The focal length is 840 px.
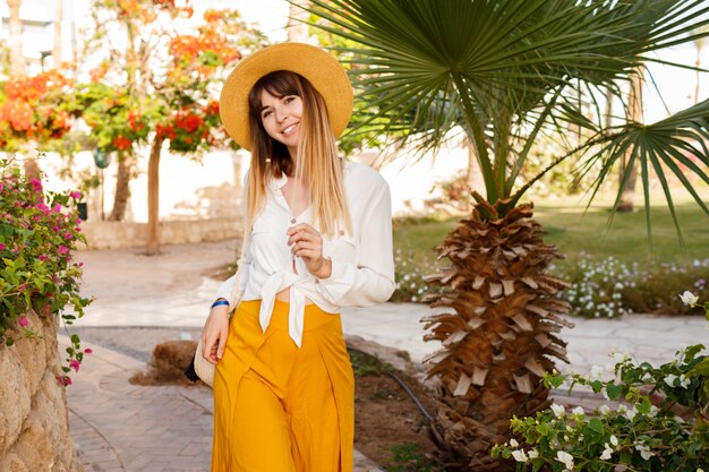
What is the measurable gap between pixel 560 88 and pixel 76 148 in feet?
35.5

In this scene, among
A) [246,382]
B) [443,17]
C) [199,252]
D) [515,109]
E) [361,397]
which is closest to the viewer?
[246,382]

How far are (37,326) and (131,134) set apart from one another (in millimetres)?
10423

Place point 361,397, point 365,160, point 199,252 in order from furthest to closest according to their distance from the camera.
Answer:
point 365,160
point 199,252
point 361,397

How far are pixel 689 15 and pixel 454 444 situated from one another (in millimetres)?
2284

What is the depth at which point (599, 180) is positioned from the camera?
138 inches

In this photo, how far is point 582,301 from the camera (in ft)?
30.2

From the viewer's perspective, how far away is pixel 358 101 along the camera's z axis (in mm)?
4109

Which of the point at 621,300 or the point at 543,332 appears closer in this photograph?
the point at 543,332

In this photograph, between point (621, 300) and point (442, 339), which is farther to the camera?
point (621, 300)

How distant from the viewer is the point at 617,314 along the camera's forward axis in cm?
911

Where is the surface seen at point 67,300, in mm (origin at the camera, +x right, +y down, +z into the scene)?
(-1044, 235, 3039)

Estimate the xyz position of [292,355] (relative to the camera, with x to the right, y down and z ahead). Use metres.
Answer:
(-0.18, 0.34, 2.37)

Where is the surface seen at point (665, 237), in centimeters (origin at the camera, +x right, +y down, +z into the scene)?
(523, 2, 1405)

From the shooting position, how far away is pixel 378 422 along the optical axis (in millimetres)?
5043

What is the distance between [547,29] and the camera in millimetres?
3539

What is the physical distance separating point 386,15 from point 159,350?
3.61m

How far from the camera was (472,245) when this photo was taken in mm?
4102

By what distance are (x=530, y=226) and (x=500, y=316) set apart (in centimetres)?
46

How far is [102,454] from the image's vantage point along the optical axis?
166 inches

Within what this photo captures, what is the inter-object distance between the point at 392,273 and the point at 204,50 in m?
10.9

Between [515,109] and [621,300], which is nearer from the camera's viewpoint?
[515,109]

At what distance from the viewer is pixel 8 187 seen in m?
3.25
